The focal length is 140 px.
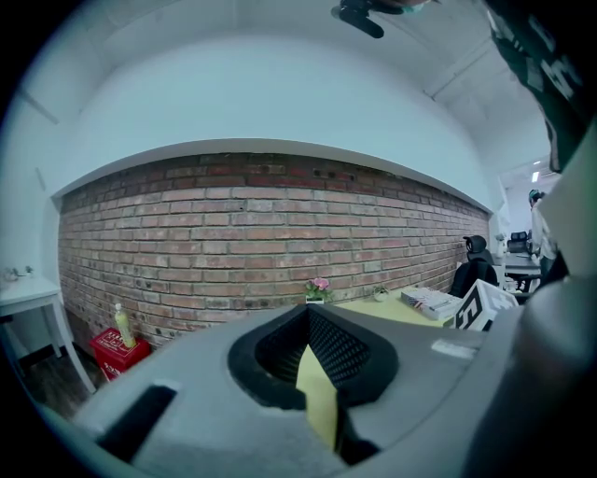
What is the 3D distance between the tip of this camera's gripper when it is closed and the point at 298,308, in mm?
13

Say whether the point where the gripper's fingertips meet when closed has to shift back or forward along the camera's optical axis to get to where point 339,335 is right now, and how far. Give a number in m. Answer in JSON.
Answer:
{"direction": "back", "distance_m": 0.040}

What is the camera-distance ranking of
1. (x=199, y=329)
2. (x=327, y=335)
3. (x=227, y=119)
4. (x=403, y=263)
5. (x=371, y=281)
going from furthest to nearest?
(x=403, y=263), (x=371, y=281), (x=199, y=329), (x=227, y=119), (x=327, y=335)

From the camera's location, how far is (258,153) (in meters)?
0.586

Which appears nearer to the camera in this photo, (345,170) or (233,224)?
(233,224)

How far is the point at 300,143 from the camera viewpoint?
0.489 metres

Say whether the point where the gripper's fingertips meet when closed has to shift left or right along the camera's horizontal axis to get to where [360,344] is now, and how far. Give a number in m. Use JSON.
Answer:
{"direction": "right", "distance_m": 0.021}

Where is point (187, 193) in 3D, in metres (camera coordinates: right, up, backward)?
(-0.505, 0.194, -0.511)

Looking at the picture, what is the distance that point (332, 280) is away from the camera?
61.3cm

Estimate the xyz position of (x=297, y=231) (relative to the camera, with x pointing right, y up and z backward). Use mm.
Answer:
(-15, 27, -599)

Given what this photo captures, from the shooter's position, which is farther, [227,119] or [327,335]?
[227,119]

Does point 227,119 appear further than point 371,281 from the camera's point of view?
No

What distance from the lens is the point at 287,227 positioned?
59.2 cm

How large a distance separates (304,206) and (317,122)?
371 millimetres

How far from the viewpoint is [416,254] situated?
29.04 inches

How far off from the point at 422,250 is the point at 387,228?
1.154 feet

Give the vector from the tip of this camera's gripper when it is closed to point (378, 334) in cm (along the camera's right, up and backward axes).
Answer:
(3.2, 0.3, 5.1)

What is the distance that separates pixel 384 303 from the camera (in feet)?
1.801

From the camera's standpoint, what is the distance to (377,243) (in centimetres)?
67.7

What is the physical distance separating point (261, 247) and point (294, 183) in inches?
12.56

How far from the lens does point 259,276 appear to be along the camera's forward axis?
21.70 inches

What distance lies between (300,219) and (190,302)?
0.603 meters

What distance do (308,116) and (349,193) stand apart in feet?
1.325

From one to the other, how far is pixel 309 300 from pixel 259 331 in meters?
0.475

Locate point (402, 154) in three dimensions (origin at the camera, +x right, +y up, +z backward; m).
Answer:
(0.541, 0.441, -0.587)

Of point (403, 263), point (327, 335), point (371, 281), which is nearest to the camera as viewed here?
point (327, 335)

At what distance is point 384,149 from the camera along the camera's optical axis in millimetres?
560
